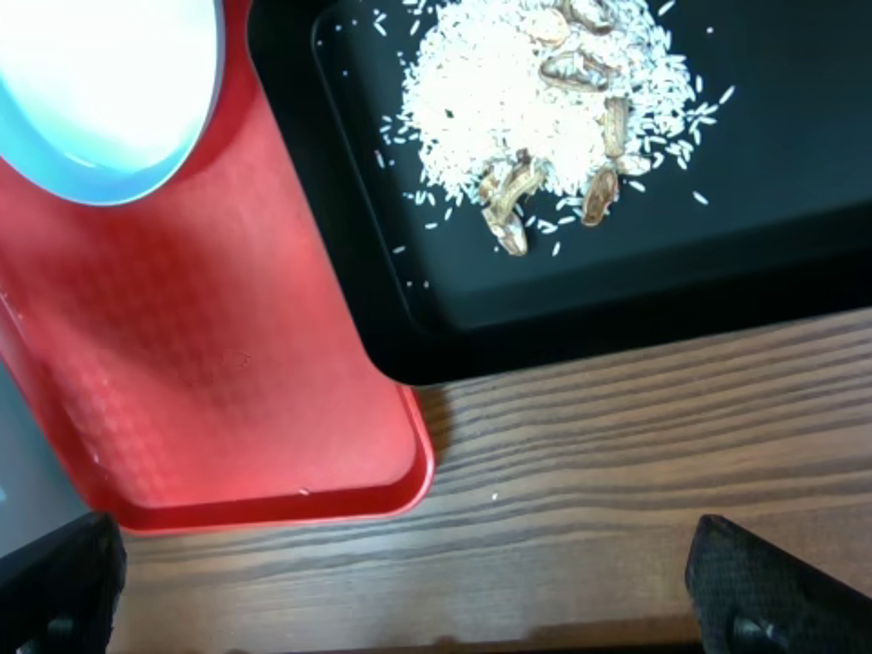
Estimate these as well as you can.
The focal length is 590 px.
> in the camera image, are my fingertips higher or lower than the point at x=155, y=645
higher
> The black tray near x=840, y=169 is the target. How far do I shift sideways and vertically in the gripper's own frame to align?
right 16.8 centimetres, then up 3.2 centimetres
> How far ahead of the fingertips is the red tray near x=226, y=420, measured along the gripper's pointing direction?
25.2 centimetres
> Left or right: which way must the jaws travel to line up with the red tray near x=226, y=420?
left
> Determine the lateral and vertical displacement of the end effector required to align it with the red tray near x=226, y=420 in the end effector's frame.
left 11.9 centimetres, then down 14.5 centimetres
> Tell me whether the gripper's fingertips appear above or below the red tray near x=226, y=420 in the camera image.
below
